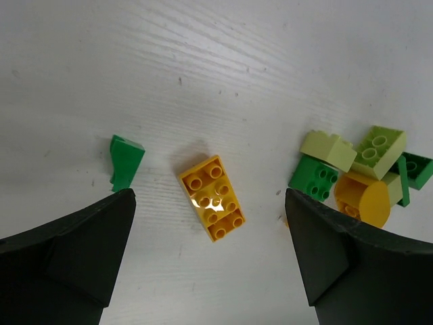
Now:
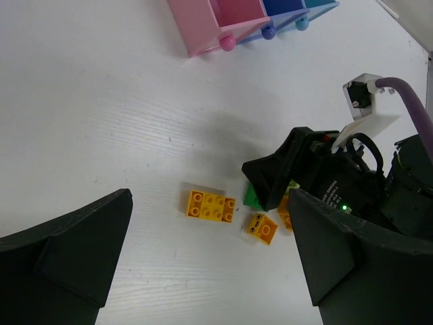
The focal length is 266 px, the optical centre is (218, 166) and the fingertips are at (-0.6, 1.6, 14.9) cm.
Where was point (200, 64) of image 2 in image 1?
out of view
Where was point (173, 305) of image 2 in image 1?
[173, 311]
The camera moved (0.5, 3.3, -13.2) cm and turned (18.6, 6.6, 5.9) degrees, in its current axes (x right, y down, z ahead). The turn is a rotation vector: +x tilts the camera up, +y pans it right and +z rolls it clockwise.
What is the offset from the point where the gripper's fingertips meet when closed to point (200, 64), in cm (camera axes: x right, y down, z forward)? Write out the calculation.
Match in image 1: out of view, so can't triangulate
Depth ≈ 33.6 cm
Right of the camera = (x - centre x) · depth / focal length = (200 - 218) · 33.6 / 266 = -2.3 cm
Down from the camera = (y - centre y) · depth / focal length = (64 - 166) · 33.6 / 266 = -12.9 cm
Offset = (right, down, depth) - fingertips = (-2.3, -12.9, 33.6) - (-0.6, 1.6, 14.9) = (-1.7, -14.5, 18.7) cm
If I closed now, would that point be between the fingertips? no
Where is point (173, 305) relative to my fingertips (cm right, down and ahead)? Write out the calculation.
Match in image 1: (173, 311)
Lens distortion: small
Corrected for the turn = (173, 311) rotated by (-18.6, -6.6, -5.9) degrees = (148, 468)
Disparity in y = 468 - 305 = 163 px
Pixels from centre = 468 - 166 = 302 px
Depth = (focal length · move down - pixels from centre · move ahead) / disparity = (266 · 3.3 - 302 · (-13.2)) / 163 = (877.8 - (-3986.4)) / 163 = 4864.2 / 163 = 29.8 cm
Right of the camera ≈ -5.1 cm
Down from the camera ≈ 15.7 cm
Offset = (right, down, depth) - fingertips = (-5.1, 15.7, 29.8) - (-0.6, 1.6, 14.9) = (-4.5, 14.1, 14.9) cm
If I closed now, would that point be between the fingertips? no
